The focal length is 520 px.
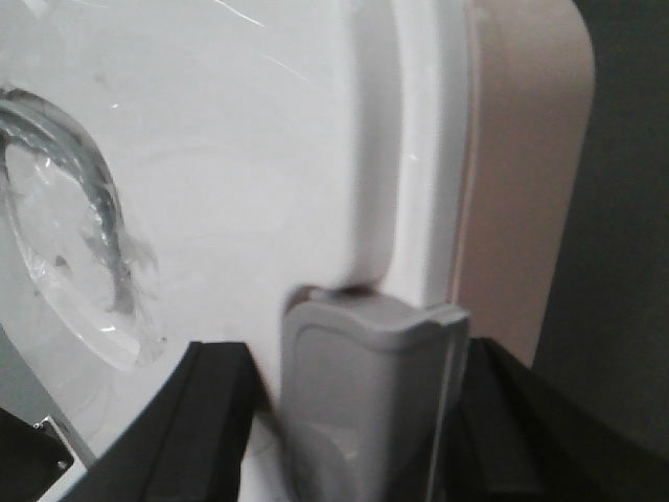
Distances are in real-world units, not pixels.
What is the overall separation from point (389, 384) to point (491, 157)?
0.128ft

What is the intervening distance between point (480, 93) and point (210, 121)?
5.3cm

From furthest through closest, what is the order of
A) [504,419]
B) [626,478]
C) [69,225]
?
[69,225] > [504,419] > [626,478]

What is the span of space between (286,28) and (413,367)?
0.186ft

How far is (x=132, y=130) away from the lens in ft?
0.417

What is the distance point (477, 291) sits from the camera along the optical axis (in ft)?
0.309

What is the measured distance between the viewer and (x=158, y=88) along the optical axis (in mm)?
112

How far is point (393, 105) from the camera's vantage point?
0.078m

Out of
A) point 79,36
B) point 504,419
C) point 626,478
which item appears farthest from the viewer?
point 79,36

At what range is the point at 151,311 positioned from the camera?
152mm

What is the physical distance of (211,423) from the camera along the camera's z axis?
0.267 ft

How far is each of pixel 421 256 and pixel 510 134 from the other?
24 mm

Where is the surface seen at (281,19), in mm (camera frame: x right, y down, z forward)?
(-8, -34, 82)

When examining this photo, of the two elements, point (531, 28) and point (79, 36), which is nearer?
point (531, 28)

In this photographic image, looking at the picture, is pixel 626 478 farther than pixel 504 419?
No

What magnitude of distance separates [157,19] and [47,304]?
0.172 meters

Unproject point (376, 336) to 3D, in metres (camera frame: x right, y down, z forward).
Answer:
(0.006, 0.015, 0.077)

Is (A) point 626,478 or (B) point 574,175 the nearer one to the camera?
(A) point 626,478

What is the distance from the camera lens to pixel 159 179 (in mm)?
125

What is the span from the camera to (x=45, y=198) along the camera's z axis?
178mm

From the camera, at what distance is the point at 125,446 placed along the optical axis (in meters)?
0.076

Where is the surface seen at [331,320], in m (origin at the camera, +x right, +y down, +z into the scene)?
(0.000, 0.014, 0.085)

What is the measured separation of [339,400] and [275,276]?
0.026 metres
